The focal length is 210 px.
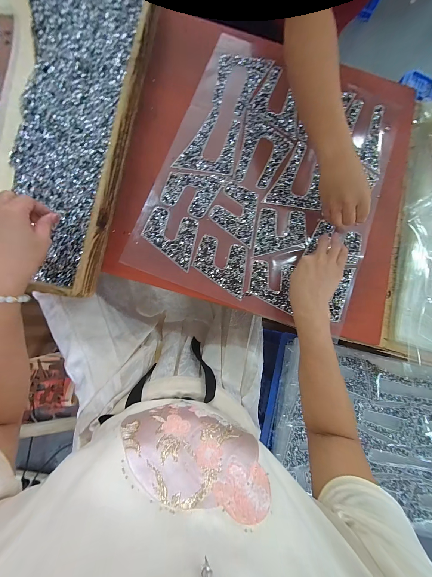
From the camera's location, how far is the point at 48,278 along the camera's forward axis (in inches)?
14.21

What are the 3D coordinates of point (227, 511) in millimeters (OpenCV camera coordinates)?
(10, 202, 190)

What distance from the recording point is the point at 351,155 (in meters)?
0.323

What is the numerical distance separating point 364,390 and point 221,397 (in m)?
0.473

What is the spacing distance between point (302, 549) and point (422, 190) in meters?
0.611

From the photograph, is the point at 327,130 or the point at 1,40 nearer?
the point at 327,130

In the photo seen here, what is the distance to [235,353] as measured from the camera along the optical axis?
52.4 cm

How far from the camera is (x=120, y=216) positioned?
399 mm

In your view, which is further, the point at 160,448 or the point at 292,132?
the point at 292,132

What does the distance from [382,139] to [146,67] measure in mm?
524

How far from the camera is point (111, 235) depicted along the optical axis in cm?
39.4

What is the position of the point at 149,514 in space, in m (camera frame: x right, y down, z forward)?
(-0.054, 0.183, 0.169)

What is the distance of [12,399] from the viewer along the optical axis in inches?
11.65

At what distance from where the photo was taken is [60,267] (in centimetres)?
36.6

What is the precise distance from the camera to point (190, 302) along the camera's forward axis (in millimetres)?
814

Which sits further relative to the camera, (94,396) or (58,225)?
(94,396)

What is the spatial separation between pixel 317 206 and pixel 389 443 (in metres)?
0.703

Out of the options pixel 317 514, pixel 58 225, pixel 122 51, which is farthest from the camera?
pixel 122 51

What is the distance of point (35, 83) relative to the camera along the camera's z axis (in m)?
0.396

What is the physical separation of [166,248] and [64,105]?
333 millimetres

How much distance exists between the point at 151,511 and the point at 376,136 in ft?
2.282

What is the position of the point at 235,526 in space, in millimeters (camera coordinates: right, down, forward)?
(17, 204, 179)

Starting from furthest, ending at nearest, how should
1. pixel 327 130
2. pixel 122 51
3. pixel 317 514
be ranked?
pixel 122 51 > pixel 327 130 > pixel 317 514
